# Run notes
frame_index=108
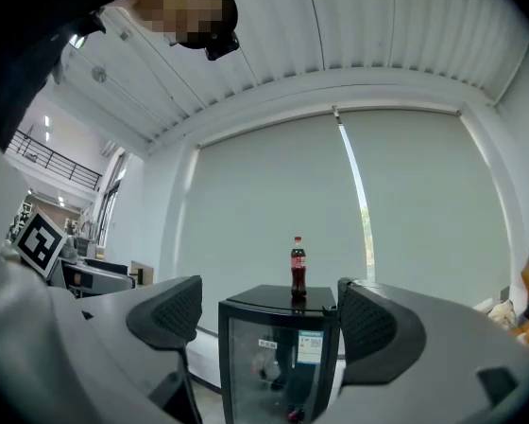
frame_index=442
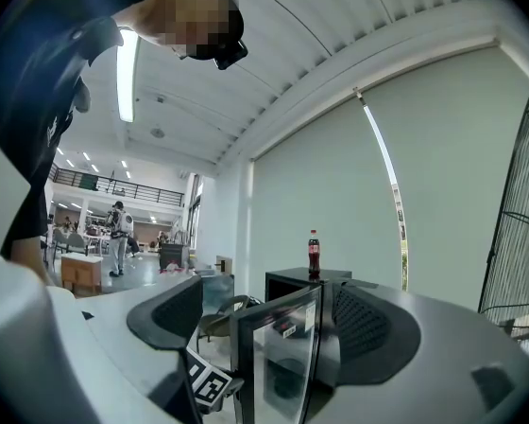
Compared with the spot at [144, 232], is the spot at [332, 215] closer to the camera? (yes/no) Yes.
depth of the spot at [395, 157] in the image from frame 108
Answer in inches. The estimated depth of the spot at [395, 157] in the image from frame 108 from the camera is 33.6 inches.
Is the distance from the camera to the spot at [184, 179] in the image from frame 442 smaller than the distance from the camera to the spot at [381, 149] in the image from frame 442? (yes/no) No.
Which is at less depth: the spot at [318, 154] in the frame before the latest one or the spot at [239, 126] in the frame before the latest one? Of the spot at [318, 154] in the frame before the latest one and the spot at [239, 126] in the frame before the latest one, nearest the camera position is the spot at [318, 154] in the frame before the latest one.
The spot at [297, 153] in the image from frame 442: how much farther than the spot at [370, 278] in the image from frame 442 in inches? The front-to-back separation from the spot at [370, 278] in the image from frame 442 back to the spot at [297, 153] in the image from frame 442 is 28.1 inches.
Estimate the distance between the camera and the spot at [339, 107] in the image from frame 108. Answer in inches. The range from the camera to the spot at [339, 107] in the image from frame 108 is 43.9 inches.
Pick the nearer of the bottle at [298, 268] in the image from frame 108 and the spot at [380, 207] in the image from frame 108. Between the bottle at [298, 268] in the image from frame 108 and the spot at [380, 207] in the image from frame 108, the one more in the foreground is the bottle at [298, 268] in the image from frame 108.
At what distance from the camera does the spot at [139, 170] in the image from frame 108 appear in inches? Measured from the camera, the spot at [139, 170] in the image from frame 108 is 77.4 inches away.
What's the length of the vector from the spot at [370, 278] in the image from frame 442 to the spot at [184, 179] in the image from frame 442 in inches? distance from the spot at [370, 278] in the image from frame 442 to the spot at [184, 179] in the image from frame 442 is roughly 297.3 inches
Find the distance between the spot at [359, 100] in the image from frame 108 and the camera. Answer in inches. The range from the camera to the spot at [359, 100] in the image from frame 108 is 39.7 inches.
